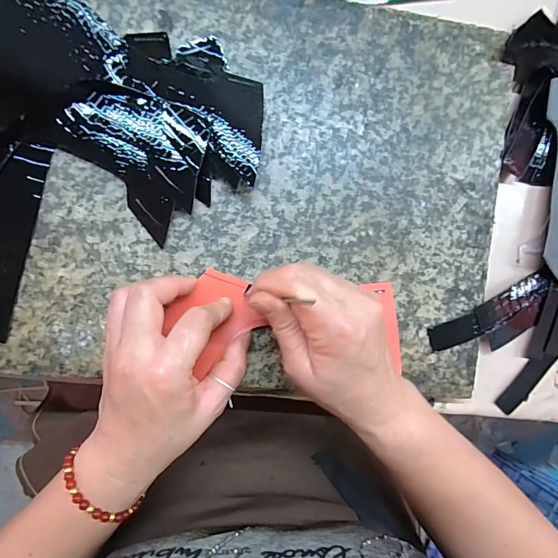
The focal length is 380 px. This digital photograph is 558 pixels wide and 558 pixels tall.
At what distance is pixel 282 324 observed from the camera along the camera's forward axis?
22.7 centimetres

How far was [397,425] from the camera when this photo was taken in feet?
0.80

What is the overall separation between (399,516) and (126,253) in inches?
12.63

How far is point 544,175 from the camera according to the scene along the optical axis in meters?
0.34

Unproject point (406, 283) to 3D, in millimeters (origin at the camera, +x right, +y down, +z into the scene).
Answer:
(102, 4, 310)

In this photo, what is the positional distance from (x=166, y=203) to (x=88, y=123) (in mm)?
73

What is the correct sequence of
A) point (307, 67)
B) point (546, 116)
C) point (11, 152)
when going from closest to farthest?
point (11, 152) → point (307, 67) → point (546, 116)

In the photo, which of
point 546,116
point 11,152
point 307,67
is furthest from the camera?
point 546,116

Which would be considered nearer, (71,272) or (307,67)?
(71,272)

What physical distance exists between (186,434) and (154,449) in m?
0.02

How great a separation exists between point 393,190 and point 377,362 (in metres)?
0.15

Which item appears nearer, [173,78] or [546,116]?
[173,78]

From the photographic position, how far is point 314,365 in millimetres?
221

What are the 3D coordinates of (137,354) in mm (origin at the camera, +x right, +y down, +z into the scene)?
(-85, 45, 221)

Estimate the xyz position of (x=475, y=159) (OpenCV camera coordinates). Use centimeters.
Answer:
(15.8, -9.6, 31.8)

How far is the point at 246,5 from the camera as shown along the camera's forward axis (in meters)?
0.28

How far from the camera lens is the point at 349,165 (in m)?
0.30

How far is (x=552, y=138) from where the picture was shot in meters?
0.34

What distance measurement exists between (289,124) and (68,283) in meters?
0.20

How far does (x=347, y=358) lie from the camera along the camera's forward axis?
0.21 metres

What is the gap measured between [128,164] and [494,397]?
0.36 metres

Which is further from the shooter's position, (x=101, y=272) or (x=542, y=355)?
(x=542, y=355)

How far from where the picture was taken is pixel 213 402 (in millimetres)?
250
